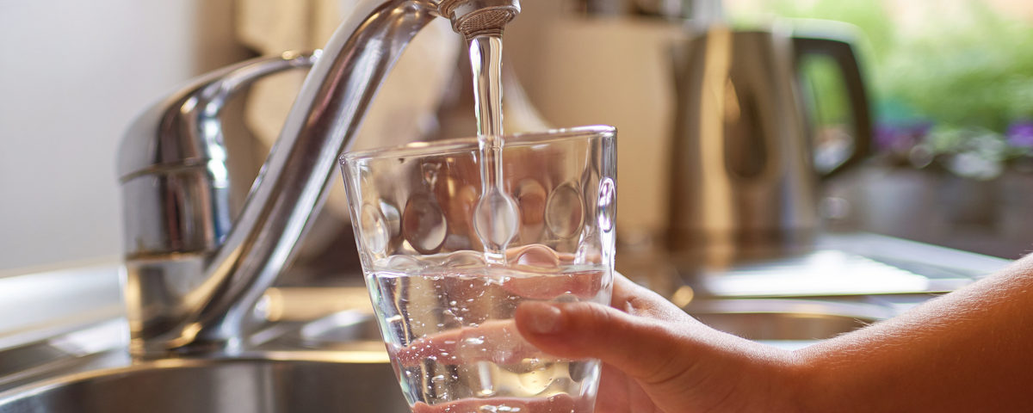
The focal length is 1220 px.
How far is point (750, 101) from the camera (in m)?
1.077
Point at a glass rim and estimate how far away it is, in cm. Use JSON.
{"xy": [472, 144], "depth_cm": 39.7}
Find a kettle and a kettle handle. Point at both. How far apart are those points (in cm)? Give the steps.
Kettle: pixel (751, 143), depth ≈ 107.3 cm
Kettle handle: pixel (851, 89), depth ≈ 112.2 cm
Offset across the image ≈ 11.4 cm
Depth offset = 112.2 - 107.3 = 4.9 cm
Total distance = sqrt(offset across the image^2 + depth offset^2) = sqrt(11.4^2 + 4.9^2) = 12.4 cm
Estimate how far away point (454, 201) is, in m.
0.412
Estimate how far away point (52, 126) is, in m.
0.631
